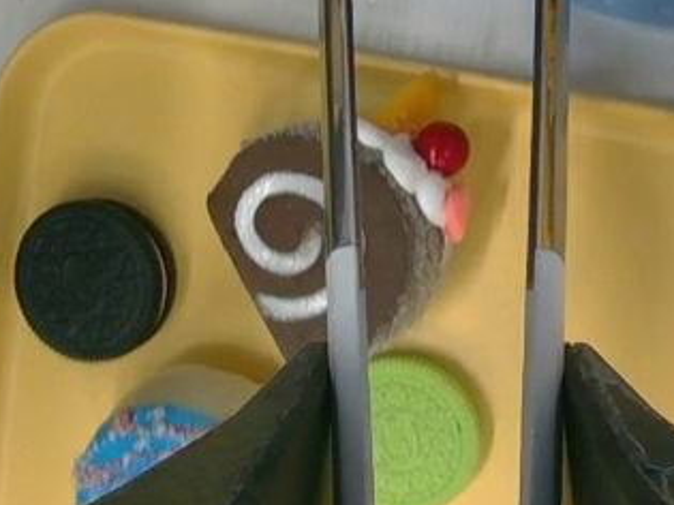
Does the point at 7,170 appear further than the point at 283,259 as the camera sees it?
Yes

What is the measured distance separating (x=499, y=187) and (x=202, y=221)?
0.086 metres

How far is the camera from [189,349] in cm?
27.4

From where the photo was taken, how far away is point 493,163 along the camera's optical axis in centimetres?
23.7

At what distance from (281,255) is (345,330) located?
0.304 feet

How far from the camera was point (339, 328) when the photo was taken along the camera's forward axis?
13.3cm

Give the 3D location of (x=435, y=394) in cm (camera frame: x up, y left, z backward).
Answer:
(-3.7, -2.6, -24.1)

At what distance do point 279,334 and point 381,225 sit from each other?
37 millimetres

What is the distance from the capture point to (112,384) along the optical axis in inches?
11.14

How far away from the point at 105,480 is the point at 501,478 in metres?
0.104

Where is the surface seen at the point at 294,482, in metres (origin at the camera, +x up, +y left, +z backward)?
(-0.024, 0.004, -0.099)

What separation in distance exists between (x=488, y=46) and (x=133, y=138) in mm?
105

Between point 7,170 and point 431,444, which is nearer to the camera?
point 431,444

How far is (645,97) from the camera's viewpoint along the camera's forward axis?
22.3 cm

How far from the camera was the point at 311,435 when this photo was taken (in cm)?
11.0

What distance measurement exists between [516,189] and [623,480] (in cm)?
15.5

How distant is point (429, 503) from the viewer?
24.5 cm

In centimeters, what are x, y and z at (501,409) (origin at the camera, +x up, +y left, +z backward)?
(-4.2, -4.4, -24.3)

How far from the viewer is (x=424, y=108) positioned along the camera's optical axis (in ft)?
0.743

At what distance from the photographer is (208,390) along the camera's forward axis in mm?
250
